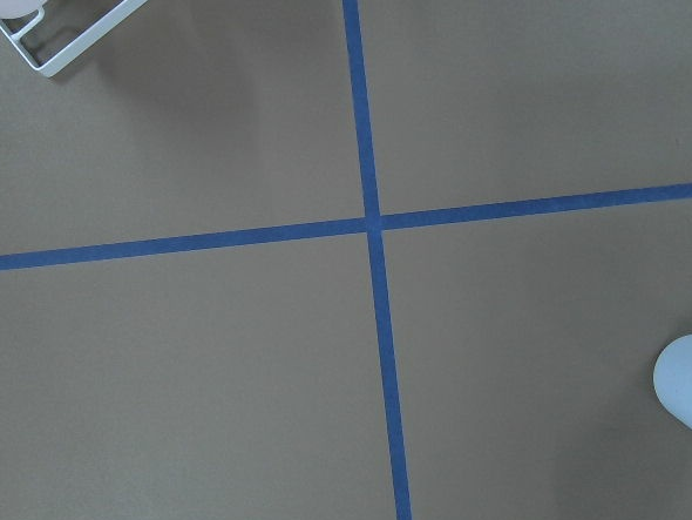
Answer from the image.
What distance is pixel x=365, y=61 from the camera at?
36.2 cm.

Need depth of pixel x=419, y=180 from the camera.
36.2 cm.

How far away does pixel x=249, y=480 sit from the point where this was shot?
36.3 cm.

